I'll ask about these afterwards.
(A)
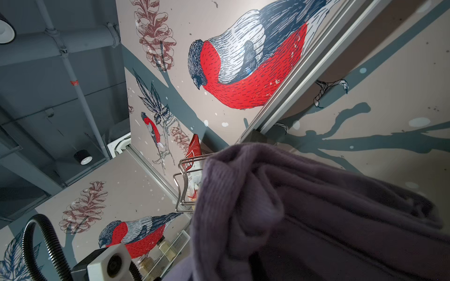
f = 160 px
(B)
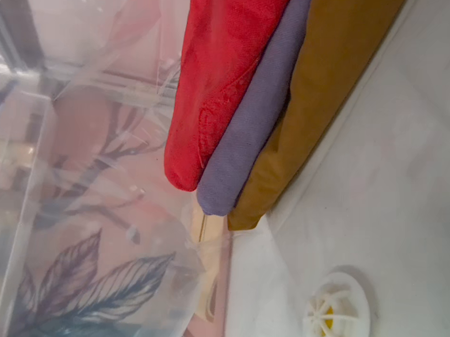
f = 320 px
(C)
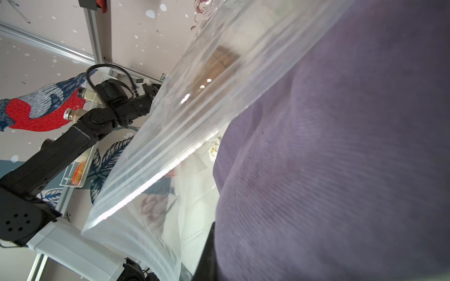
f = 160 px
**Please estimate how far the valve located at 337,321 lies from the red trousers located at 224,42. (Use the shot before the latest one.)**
Roughly 19.7 centimeters.

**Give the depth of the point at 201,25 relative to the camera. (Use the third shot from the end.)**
Approximately 34.5 centimeters.

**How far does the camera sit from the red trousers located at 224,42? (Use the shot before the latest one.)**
About 25.2 centimeters from the camera.

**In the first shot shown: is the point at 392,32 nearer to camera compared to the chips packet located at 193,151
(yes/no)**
Yes

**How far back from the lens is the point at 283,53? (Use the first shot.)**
28.3 centimeters.

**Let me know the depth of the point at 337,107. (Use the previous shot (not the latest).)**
I'd estimate 24.0 centimeters.

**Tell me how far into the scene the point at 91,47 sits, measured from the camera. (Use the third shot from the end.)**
The depth is 153.5 centimeters.

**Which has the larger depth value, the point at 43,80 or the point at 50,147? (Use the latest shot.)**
The point at 43,80 lies farther out.

